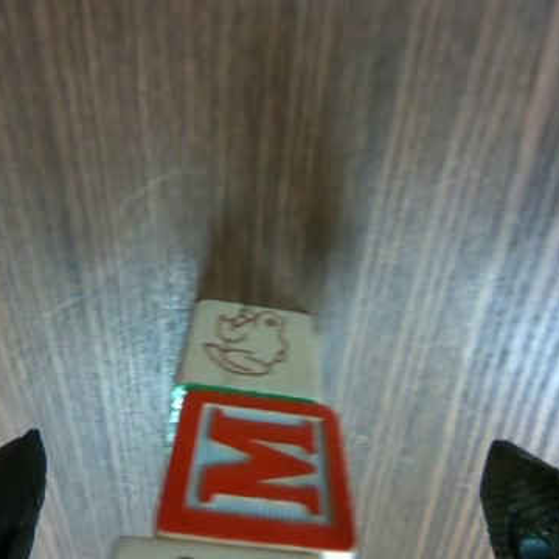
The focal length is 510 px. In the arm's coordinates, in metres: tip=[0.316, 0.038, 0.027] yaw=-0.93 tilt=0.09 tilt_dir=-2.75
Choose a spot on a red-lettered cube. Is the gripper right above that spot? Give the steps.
Red-lettered cube: pixel (256, 482)
Spot straight below the gripper: (267, 338)
Error right in the image ≈ 0.000 m
Error up in the image ≈ 0.008 m (measured parallel to the ground, though from here the point appears below the landing spot)
Image right, in the arm's axes = (cos(yaw), sin(yaw)) = (cos(-0.93), sin(-0.93)) = (0.598, -0.802)
Image up, in the arm's axes = (-sin(yaw), cos(yaw)) = (0.802, 0.598)
Move = error right × image right + error up × image up = 0.000 × (0.598, -0.802) + 0.008 × (0.802, 0.598) = (0.006, 0.005) m
Goal = tip + move = (0.316, 0.038) + (0.006, 0.005) = (0.322, 0.043) m
Length of the move = √(0.006² + 0.005²) = 0.008 m
Lined up (within 0.02 m)? 0.008 < 0.02, so yes
